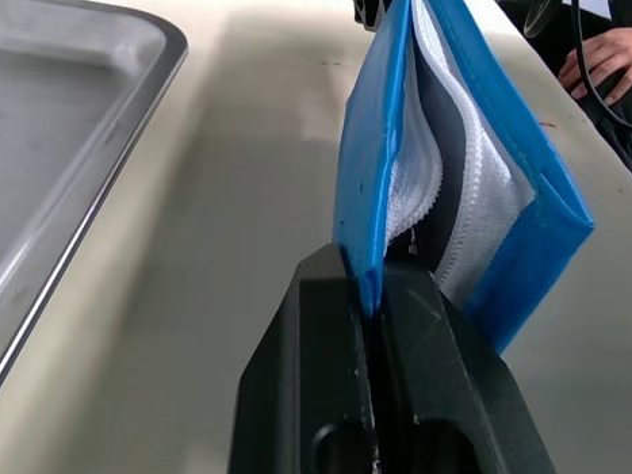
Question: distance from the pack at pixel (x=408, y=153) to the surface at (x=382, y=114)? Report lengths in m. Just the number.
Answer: 0.009

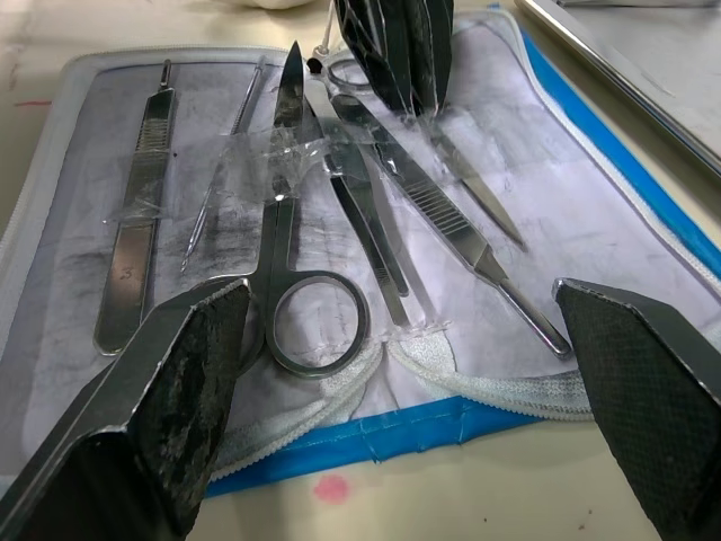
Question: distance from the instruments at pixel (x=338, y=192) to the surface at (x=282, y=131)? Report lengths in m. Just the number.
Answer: 0.036

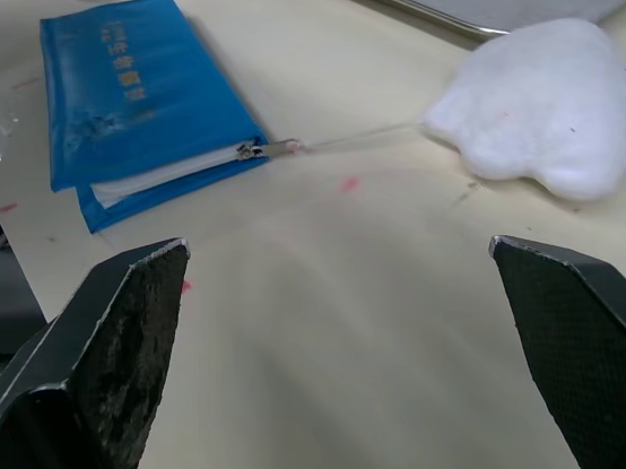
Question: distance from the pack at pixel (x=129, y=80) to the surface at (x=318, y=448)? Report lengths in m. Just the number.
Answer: 0.190

